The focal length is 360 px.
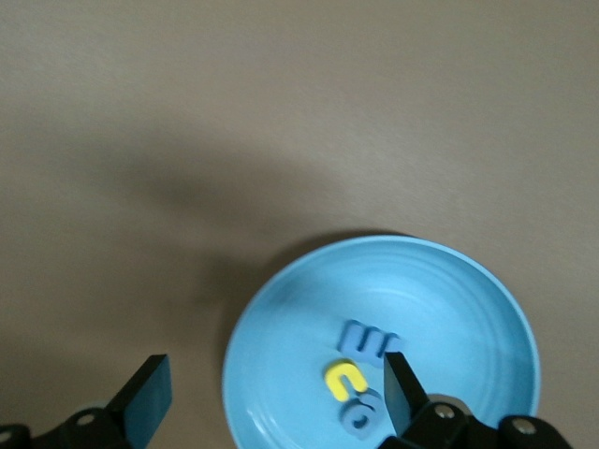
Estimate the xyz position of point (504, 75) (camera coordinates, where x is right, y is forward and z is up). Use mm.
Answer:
(125, 222, 93)

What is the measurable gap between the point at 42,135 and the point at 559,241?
1.111ft

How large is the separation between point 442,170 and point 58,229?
0.820ft

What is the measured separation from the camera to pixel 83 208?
0.758 ft

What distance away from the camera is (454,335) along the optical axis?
238mm

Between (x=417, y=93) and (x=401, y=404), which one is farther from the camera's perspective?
(x=417, y=93)

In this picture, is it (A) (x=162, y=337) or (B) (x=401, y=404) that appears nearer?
(B) (x=401, y=404)

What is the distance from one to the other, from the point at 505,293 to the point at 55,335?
29.2 centimetres

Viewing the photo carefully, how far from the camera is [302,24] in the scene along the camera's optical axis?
21.7cm

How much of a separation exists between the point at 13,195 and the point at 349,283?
0.729 ft

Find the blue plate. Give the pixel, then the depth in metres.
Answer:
(449, 310), 0.235 metres

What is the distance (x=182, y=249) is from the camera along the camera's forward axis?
235 millimetres

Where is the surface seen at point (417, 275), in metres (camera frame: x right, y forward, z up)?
(0.074, 0.229, -0.031)

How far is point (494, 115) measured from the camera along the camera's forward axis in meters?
0.225

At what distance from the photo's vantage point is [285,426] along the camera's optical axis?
24.4 cm

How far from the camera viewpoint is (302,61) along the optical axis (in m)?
0.220

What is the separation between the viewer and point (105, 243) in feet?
0.769

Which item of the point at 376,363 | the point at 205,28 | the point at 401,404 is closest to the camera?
the point at 401,404
